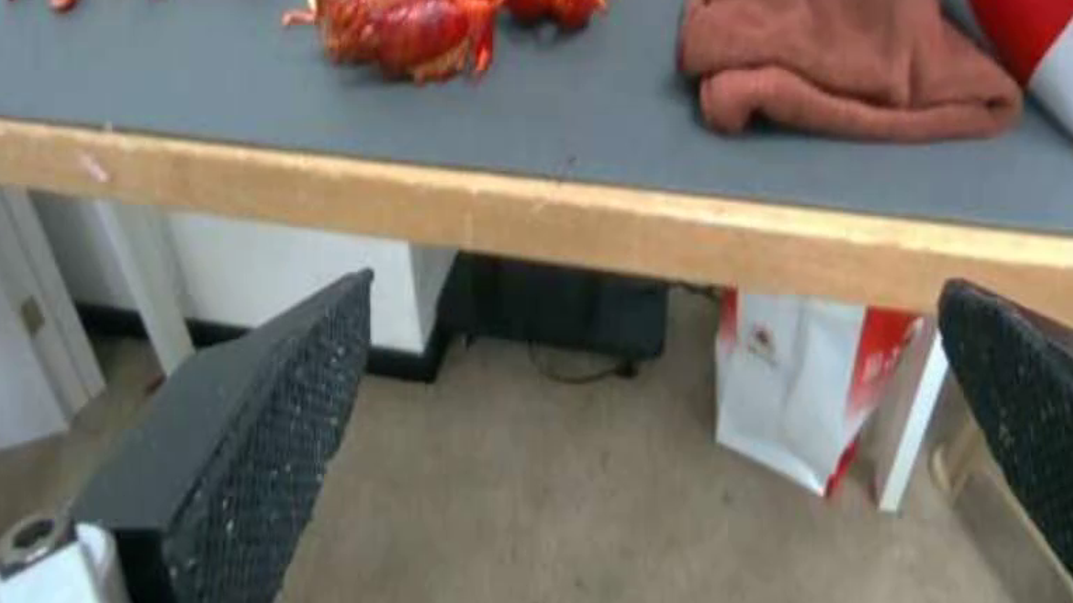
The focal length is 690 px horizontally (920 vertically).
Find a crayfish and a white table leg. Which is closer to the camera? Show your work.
Crayfish: at (408, 24), depth ≈ 29.4 cm
White table leg: at (132, 237), depth ≈ 115.4 cm
Depths: 29.4 < 115.4
Closer to the camera: crayfish
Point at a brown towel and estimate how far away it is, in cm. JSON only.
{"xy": [815, 31], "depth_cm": 29.8}
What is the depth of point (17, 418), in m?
1.184
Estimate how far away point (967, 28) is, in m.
0.352
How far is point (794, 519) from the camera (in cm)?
113.4
